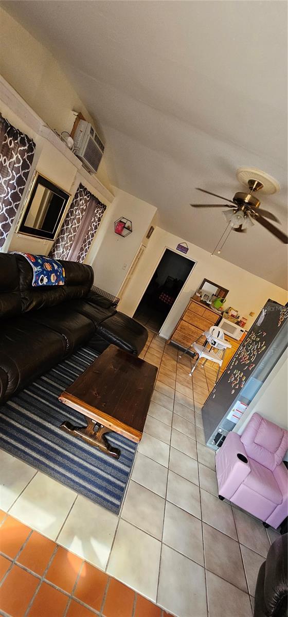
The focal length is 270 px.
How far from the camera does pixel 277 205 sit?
2713mm

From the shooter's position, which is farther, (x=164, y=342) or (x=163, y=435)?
(x=164, y=342)

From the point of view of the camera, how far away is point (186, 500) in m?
2.18

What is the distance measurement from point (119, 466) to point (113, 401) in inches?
20.8

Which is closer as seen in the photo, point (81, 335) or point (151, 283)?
point (81, 335)

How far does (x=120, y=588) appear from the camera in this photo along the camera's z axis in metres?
1.44

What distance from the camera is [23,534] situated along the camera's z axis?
144 cm

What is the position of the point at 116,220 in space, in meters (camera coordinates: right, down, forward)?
(-0.51, -1.62, 5.05)

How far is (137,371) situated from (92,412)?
34.7 inches

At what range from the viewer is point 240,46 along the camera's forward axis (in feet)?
4.49

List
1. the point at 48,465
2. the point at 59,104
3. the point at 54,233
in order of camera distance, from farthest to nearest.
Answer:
the point at 54,233
the point at 59,104
the point at 48,465

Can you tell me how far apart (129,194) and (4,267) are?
127 inches

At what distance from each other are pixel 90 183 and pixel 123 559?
4.01 m

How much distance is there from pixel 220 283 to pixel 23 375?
16.3 ft

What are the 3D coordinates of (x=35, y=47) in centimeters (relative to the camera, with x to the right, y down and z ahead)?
(-88, -211, 222)

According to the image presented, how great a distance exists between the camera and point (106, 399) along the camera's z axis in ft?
6.82

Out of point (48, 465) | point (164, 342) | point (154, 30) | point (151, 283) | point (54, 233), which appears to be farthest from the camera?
point (151, 283)

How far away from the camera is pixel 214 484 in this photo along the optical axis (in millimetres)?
2512

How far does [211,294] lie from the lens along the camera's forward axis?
6.13 m

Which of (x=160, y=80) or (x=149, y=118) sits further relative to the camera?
(x=149, y=118)

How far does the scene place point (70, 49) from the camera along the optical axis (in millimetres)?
2164

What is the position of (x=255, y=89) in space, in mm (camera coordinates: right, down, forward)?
(633, -1248, 1560)

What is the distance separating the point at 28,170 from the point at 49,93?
0.76m
